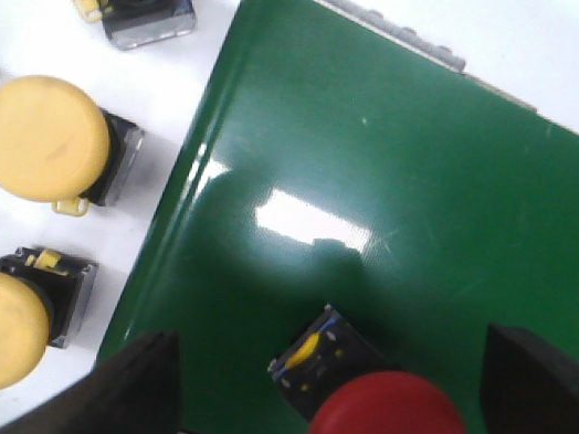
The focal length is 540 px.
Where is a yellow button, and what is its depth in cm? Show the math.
Position in the image: (41, 129)
Edge pixels: (43, 76), (43, 200)
Span in pixels = 200 - 76 = 124 px
Actual span ≈ 3.7 cm
Depth = focal length * actual span / span in pixels = 540 * 3.7 / 124 = 16.1 cm
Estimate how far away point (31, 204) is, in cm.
23.6
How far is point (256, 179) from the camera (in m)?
0.185
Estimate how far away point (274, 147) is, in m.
0.185
